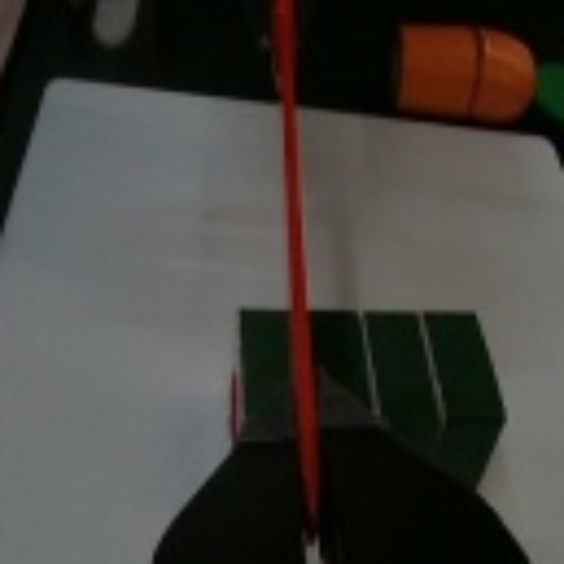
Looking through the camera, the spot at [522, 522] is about 0.224 m away.
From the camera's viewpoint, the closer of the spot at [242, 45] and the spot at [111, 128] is the spot at [111, 128].
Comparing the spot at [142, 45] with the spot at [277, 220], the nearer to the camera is the spot at [277, 220].
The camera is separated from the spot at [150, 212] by 0.287 m.
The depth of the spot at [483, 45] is 0.333 m.
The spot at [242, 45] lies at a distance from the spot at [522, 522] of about 0.233 m.
